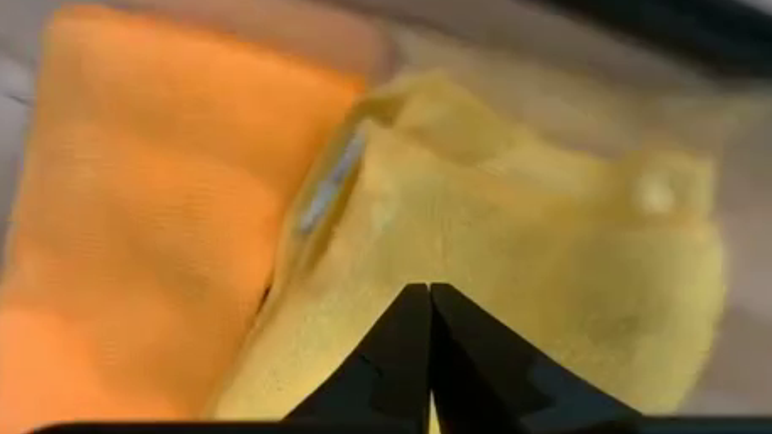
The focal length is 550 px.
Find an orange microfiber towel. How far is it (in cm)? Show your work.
Pixel: (186, 119)
Edge pixels: (7, 244), (261, 297)
Size in pixels = sqrt((261 - 7)^2 + (297 - 244)^2) = 259 px
Real size: about 8.6 cm
Depth = focal length * real size / size in pixels = 550 * 8.6 / 259 = 18.3 cm
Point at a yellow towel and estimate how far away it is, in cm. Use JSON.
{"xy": [565, 233], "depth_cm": 15.7}
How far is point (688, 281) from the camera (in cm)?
15.0
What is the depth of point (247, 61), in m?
0.176
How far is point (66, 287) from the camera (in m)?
0.177
